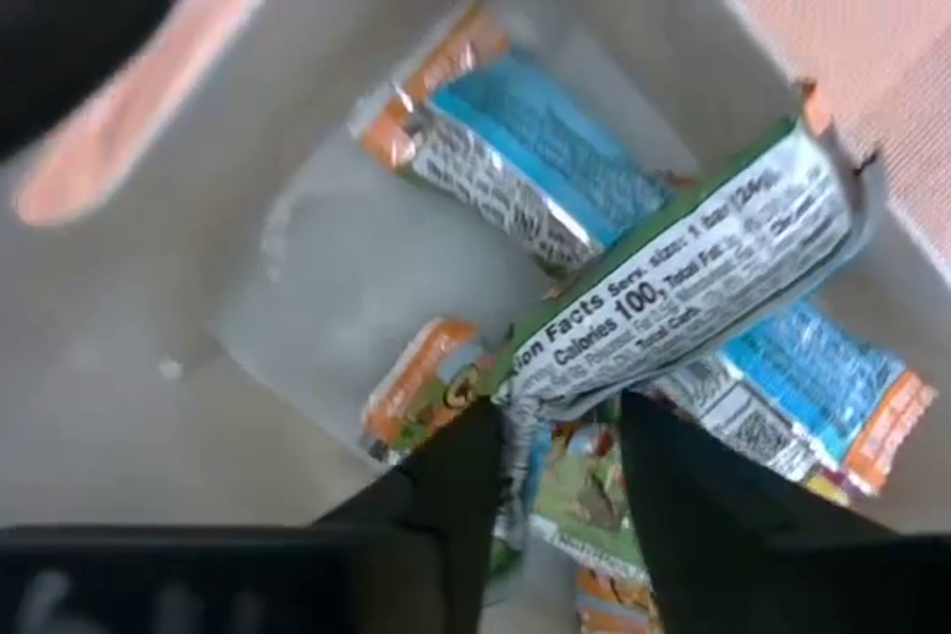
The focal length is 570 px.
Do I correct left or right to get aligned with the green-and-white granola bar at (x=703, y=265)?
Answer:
right
